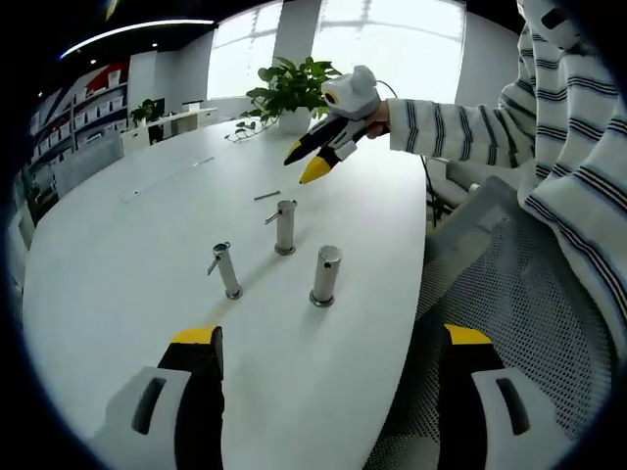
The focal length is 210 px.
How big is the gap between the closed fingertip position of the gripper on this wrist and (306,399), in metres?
0.073

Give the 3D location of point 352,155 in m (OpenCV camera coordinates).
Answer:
(0.081, -0.276, 0.639)

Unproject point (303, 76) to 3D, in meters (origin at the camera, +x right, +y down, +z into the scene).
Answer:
(-0.099, -0.658, 0.645)

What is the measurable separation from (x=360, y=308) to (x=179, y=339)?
170 millimetres

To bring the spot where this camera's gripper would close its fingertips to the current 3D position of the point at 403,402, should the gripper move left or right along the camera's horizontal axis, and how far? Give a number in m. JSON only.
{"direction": "right", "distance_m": 0.068}

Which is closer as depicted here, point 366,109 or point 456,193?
point 366,109

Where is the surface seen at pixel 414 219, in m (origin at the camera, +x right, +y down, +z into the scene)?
(0.164, -0.037, 0.366)

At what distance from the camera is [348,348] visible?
169mm

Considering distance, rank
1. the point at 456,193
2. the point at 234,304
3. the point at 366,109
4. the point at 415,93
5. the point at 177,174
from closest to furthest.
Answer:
the point at 234,304 → the point at 366,109 → the point at 177,174 → the point at 456,193 → the point at 415,93

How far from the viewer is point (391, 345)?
0.175 meters

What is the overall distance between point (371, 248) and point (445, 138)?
0.224m

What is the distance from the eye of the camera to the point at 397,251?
28.6 cm

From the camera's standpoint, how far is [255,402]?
0.117 metres

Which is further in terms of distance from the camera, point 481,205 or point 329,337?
point 481,205

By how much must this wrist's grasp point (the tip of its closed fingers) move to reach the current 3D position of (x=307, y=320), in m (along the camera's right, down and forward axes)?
(-0.023, 0.019, 0.071)

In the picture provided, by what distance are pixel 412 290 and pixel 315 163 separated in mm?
223

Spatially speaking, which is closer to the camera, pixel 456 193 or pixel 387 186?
pixel 387 186

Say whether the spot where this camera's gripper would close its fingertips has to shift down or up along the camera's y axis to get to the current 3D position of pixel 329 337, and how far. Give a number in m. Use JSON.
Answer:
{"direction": "down", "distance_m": 0.032}

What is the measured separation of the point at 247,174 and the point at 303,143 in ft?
0.580

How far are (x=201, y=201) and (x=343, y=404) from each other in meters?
0.368

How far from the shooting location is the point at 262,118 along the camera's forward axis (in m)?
0.663

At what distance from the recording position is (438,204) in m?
1.605

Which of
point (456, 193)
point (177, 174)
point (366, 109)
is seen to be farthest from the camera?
point (456, 193)

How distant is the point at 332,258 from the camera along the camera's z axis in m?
0.166

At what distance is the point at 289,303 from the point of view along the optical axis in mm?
199

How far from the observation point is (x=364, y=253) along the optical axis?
0.274 m

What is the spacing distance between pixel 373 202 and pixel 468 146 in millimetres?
214
